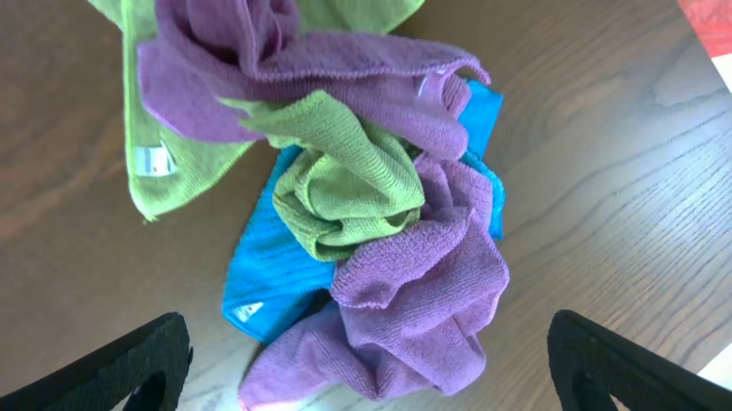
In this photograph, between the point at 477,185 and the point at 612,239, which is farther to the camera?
the point at 612,239

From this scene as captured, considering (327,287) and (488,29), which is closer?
(327,287)

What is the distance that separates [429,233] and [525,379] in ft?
0.659

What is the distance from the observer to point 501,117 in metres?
0.319

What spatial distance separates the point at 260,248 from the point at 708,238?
0.412 meters

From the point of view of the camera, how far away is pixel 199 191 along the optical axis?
272 mm

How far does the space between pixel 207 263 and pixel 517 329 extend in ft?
0.865

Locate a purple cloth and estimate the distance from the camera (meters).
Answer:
(423,290), 0.239 meters

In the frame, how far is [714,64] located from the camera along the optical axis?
35.1cm

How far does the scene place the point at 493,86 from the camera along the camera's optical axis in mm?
317

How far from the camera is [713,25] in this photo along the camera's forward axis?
0.351 metres

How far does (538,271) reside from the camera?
12.77 inches

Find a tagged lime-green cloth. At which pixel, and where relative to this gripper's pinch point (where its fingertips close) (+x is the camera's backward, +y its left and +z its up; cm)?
(160, 171), offset (-16.8, 14.4, 5.8)

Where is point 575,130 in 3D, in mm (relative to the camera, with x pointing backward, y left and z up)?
(-329, -190, 66)

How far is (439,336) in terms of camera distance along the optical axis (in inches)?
9.63

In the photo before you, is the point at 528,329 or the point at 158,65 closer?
the point at 158,65

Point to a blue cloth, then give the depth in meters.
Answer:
[257,280], 0.265 meters

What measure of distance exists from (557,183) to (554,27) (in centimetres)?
13.8

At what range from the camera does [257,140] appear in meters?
0.285

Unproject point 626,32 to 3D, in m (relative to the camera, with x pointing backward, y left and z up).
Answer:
(-0.336, -0.241, 0.157)
